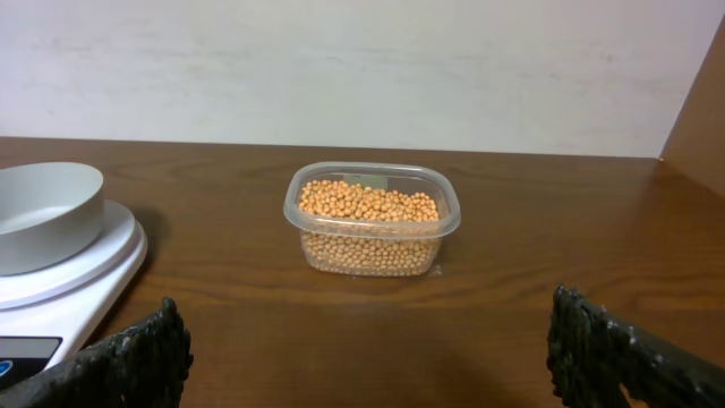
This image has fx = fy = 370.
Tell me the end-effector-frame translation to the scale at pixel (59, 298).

left by 23.3 centimetres, down by 11.4 centimetres and forward by 15.2 centimetres

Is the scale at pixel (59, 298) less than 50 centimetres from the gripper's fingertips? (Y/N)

Y

